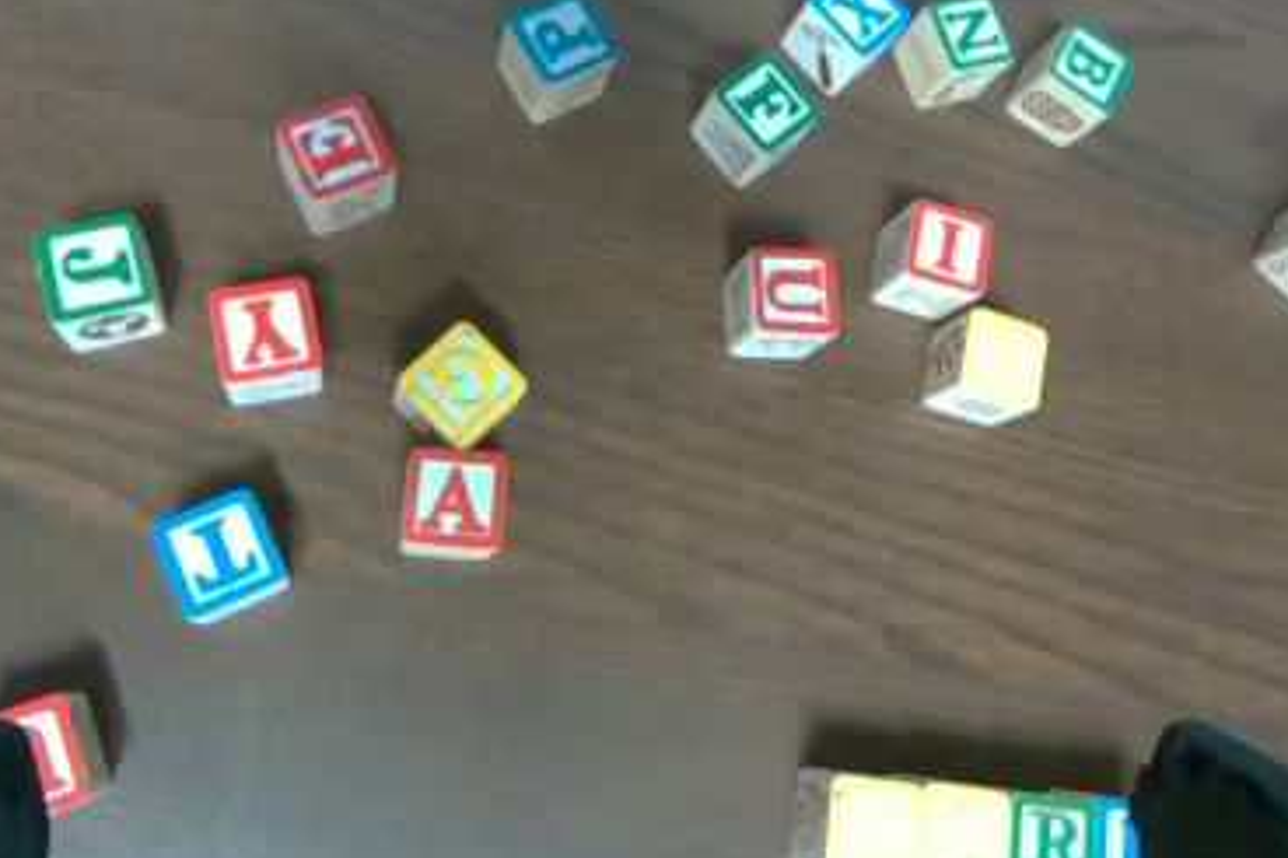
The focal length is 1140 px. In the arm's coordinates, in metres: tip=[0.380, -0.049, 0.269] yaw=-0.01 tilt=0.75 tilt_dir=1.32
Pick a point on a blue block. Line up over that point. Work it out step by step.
Blue block: at (211, 541)
Spot straight below the gripper: (382, 724)
Offset right in the image ≈ -0.054 m
Offset up in the image ≈ 0.051 m
Image right, in the arm's axes = (cos(yaw), sin(yaw)) = (cos(-0.01), sin(-0.01)) = (1.000, -0.010)
Image up, in the arm's axes = (-sin(yaw), cos(yaw)) = (0.010, 1.000)
Move = offset right × image right + offset up × image up = -0.054 × (1.000, -0.010) + 0.051 × (0.010, 1.000) = (-0.053, 0.052) m
New position = tip + move = (0.380, -0.049) + (-0.053, 0.052) = (0.327, 0.003) m
Length of the move = √((-0.053)² + 0.052²) = 0.074 m
Lined up already (within 0.02 m)? 0.074 ≥ 0.02, so no
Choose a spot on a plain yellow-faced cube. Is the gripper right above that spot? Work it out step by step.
Plain yellow-faced cube: at (967, 810)
Spot straight below the gripper: (382, 724)
Offset right in the image ≈ 0.180 m
Offset up in the image ≈ -0.025 m
Image right, in the arm's axes = (cos(yaw), sin(yaw)) = (cos(-0.01), sin(-0.01)) = (1.000, -0.010)
Image up, in the arm's axes = (-sin(yaw), cos(yaw)) = (0.010, 1.000)
Move = offset right × image right + offset up × image up = 0.180 × (1.000, -0.010) + (-0.025) × (0.010, 1.000) = (0.180, -0.027) m
New position = tip + move = (0.380, -0.049) + (0.180, -0.027) = (0.560, -0.076) m
Length of the move = √(0.180² + (-0.027)²) = 0.182 m
Lined up (within 0.02 m)? 0.182 ≥ 0.02, so no
